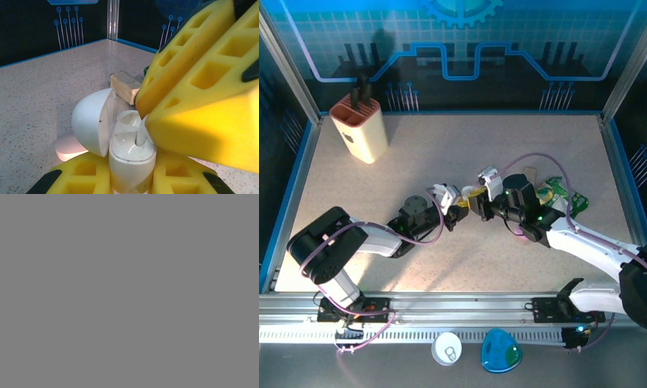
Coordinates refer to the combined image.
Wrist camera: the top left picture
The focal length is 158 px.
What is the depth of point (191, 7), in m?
0.55
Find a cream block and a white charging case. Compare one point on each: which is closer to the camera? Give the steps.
Cream block: at (125, 85), depth ≈ 33.0 cm
White charging case: at (131, 162), depth ≈ 5.8 cm
Depths: 5.8 < 33.0
Answer: white charging case
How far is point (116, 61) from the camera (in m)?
0.53
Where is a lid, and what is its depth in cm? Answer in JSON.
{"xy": [92, 121], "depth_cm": 5.8}
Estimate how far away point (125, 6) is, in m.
0.69
